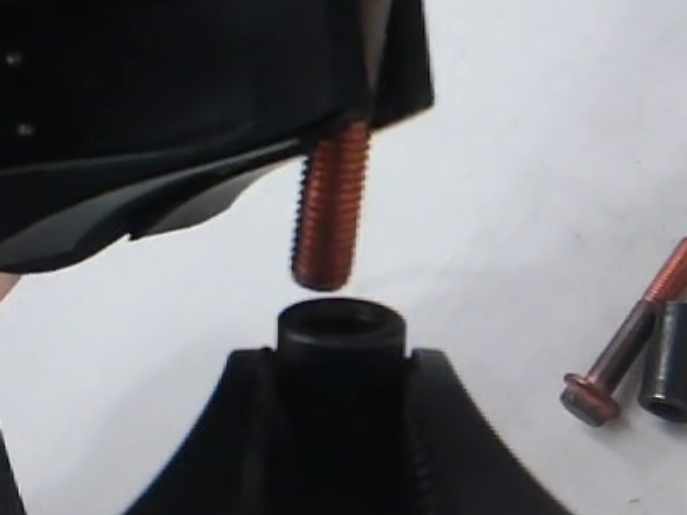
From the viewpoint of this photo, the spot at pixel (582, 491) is 28 centimetres away.
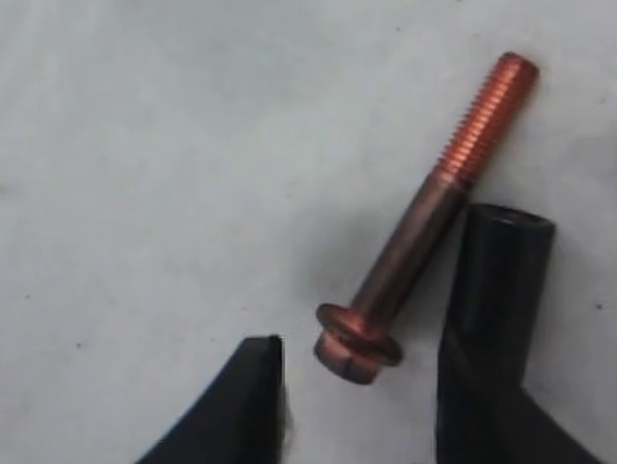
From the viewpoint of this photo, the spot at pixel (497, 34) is 15 centimetres away.
